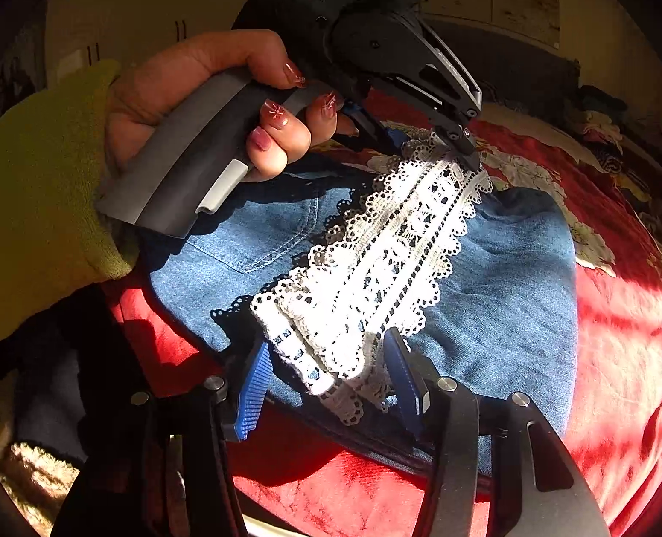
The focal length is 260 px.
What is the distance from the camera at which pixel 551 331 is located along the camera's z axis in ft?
0.366

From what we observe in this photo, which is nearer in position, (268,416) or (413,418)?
(413,418)

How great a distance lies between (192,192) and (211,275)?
0.066m

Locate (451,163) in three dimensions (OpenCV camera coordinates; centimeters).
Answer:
(9.2, -8.0, 17.3)

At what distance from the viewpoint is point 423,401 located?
6.8 cm

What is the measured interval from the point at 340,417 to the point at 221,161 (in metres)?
0.121

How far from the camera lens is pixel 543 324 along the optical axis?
11.6 cm

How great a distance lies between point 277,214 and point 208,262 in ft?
0.192

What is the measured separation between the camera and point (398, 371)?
90 millimetres

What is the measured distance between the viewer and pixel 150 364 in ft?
0.441

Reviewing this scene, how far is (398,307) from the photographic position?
0.402ft

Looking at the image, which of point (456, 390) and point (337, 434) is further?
point (337, 434)

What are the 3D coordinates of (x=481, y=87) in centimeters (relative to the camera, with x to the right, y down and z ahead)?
(98.7, -118.7, 119.6)

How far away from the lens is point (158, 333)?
0.146 m

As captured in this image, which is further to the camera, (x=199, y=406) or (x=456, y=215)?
(x=456, y=215)

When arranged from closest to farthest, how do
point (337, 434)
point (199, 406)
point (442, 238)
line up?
point (199, 406) < point (337, 434) < point (442, 238)

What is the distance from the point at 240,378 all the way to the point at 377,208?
116mm

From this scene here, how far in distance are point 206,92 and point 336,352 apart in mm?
129

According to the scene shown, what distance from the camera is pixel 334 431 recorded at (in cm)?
9.9

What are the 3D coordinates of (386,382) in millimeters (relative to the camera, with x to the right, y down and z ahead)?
(24, 50, 104)

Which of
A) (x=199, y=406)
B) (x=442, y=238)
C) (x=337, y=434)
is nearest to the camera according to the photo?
(x=199, y=406)

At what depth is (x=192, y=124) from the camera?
0.287ft

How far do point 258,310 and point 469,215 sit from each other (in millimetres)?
151
